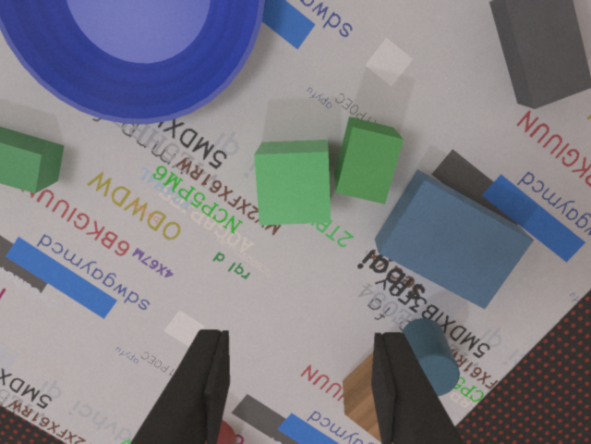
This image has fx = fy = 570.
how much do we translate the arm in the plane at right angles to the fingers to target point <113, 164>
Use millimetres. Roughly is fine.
left: 117 and up: 12
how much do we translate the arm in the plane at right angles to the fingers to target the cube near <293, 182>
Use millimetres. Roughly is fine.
left: 6 and up: 11
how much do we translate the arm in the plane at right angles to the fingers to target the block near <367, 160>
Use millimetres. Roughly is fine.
right: 34 and up: 24
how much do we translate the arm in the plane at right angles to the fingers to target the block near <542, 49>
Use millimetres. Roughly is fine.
right: 125 and up: 80
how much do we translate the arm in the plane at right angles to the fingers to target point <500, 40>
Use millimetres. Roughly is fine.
right: 112 and up: 84
